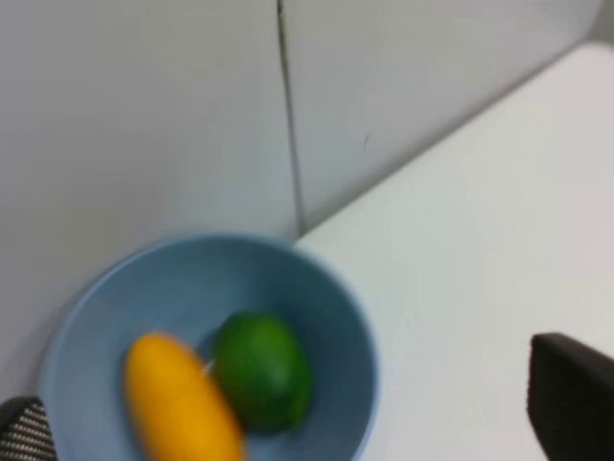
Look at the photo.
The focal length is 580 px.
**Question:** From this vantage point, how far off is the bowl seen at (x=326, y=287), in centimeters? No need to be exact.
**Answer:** Maybe 41 cm.

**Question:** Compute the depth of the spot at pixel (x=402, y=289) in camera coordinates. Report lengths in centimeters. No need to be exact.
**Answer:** 47 cm.

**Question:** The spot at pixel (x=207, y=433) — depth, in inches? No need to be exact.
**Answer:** It's roughly 14 in from the lens.

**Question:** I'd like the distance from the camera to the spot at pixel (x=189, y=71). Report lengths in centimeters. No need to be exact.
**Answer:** Close to 35 cm.

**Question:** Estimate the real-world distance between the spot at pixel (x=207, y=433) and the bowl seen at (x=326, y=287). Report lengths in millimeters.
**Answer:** Straight line: 127 mm.

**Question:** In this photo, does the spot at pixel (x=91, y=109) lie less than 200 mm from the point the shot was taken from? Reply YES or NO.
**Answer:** NO.

